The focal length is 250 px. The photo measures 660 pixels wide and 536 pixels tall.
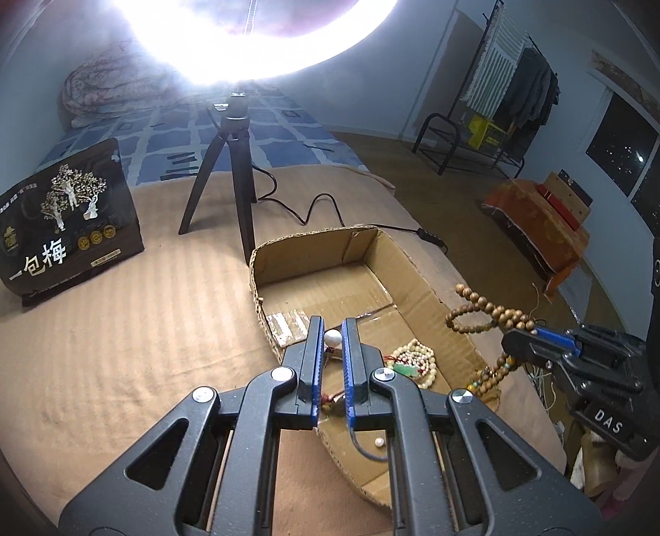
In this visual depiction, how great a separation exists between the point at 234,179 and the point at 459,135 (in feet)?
5.424

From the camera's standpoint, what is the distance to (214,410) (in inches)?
2.38

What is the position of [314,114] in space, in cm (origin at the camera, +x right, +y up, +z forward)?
(-10.7, 98.0, 152.1)

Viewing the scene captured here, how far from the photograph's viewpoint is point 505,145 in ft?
5.844

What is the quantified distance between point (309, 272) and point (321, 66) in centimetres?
154.4

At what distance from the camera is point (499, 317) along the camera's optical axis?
141 millimetres

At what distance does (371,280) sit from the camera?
326 millimetres

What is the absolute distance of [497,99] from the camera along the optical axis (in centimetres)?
135.9

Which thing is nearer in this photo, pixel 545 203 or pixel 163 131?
pixel 163 131

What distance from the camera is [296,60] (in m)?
0.180

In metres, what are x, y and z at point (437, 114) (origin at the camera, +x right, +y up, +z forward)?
(0.744, 1.005, 1.443)

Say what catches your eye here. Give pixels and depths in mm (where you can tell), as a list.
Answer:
- dark bag (70, 223)
- box (258, 285)
- pearl (333, 339)
- tripod (242, 175): 255 mm
- blanket (144, 330): 208 mm

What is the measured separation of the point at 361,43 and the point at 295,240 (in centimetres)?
166.4

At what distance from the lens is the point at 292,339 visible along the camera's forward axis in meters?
0.245

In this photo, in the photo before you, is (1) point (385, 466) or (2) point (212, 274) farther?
(2) point (212, 274)

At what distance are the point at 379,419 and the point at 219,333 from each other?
0.704 ft

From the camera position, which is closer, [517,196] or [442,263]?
[442,263]

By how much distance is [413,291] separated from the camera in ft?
0.935
